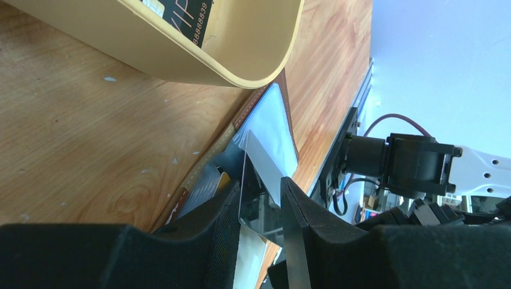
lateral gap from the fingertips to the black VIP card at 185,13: Left by 1.1 inches.
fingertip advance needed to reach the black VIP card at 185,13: 0.8 inches.
